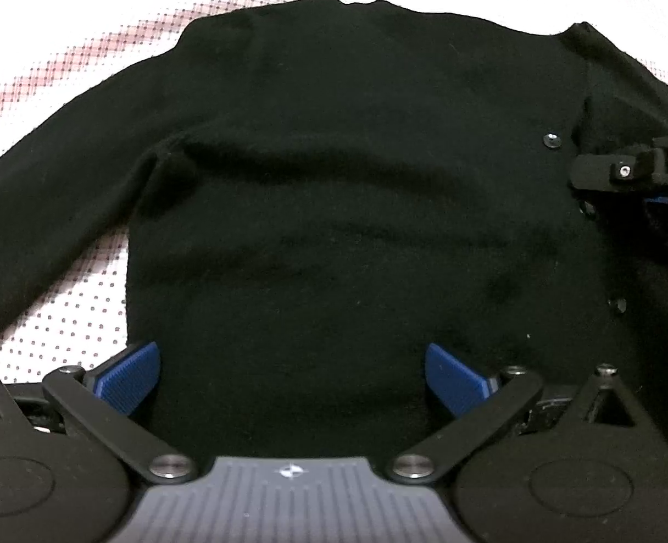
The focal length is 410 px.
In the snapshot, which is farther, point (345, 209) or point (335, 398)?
point (345, 209)

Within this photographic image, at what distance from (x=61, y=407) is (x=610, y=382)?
0.132 m

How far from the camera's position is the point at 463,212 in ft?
0.570

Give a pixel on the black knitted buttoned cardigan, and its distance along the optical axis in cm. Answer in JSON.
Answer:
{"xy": [338, 211], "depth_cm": 17.2}

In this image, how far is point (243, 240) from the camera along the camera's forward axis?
0.528 ft

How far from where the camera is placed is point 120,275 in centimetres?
15.5

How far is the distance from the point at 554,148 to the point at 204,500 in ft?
0.759

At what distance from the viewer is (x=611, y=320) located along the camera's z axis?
152 millimetres

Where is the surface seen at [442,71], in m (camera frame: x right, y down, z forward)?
(0.070, -0.122, 0.229)

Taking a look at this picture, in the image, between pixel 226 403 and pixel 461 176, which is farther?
pixel 461 176

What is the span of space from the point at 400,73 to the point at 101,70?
0.203 m

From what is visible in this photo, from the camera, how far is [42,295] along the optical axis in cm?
14.9

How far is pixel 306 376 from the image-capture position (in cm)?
13.8

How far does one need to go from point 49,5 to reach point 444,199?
1.533ft

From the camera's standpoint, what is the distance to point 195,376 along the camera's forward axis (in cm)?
13.5

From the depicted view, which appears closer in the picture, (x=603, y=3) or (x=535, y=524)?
(x=535, y=524)

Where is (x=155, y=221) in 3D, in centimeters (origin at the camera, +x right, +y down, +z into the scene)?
(-7.6, -2.1, 16.5)

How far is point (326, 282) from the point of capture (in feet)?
0.509
